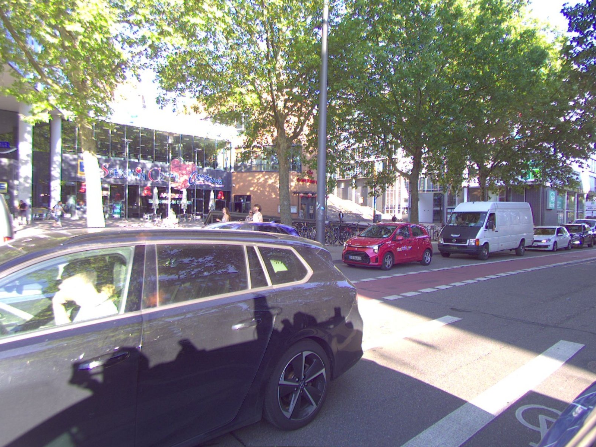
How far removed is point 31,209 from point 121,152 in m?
11.2

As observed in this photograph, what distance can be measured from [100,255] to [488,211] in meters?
17.5

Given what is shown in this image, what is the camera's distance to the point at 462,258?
15.5 m

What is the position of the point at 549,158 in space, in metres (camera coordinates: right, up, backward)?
(22.45, 5.55, -33.70)

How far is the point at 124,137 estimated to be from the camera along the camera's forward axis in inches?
1496

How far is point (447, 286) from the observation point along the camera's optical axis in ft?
28.8

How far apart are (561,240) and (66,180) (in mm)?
39907

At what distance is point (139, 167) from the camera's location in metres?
39.1

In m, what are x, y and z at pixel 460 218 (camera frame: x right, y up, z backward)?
(7.57, 0.24, -17.47)

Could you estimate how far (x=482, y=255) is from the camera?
15.6 metres

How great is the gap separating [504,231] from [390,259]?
7992 mm

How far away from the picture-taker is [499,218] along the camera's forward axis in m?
16.4

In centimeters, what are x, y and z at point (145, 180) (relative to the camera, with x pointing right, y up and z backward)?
(-1661, 446, -3951)

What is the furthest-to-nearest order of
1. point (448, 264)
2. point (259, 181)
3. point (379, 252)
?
point (259, 181), point (448, 264), point (379, 252)

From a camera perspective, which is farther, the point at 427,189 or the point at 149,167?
the point at 427,189

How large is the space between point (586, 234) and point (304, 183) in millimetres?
28184

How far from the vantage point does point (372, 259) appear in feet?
37.6

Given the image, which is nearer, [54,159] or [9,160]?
[9,160]

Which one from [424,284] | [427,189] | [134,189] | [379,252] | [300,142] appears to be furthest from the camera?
[427,189]

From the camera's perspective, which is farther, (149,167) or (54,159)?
(149,167)

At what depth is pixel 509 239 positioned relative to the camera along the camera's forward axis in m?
17.1

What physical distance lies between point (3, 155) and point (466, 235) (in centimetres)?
3724

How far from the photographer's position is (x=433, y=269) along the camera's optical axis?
11.7m
